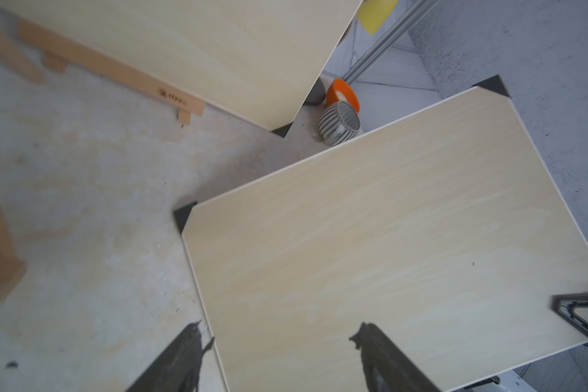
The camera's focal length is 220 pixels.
1. What lateral offset do the fingertips have to make up to be aligned with the board at (417,232)? In mm, please. Roughly is fine.
right by 150
2. How far ahead, along the approach direction, is the board at (417,232) from the gripper fingers? In mm, please. Roughly is fine. Leave out the unit.
135
